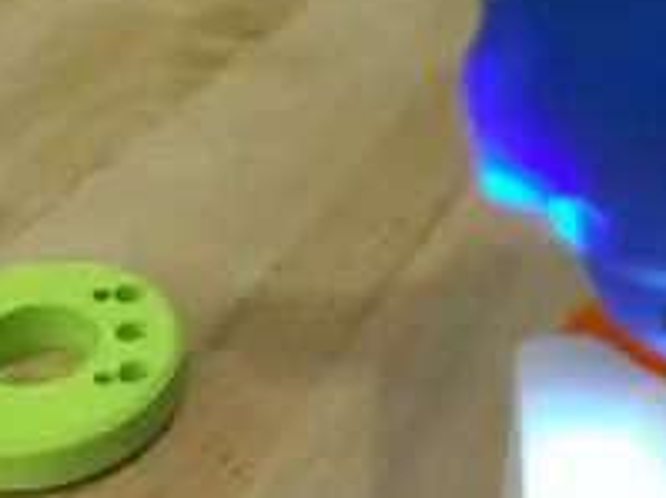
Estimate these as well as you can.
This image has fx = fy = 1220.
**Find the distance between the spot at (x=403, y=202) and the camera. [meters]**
~0.484 m

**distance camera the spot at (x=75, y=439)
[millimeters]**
~360 mm

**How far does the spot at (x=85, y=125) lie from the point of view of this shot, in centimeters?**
~52.9 cm

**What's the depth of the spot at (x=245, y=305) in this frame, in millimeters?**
~434 mm

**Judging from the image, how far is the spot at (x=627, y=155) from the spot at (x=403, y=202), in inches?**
~14.8 in

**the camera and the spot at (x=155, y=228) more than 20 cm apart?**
yes

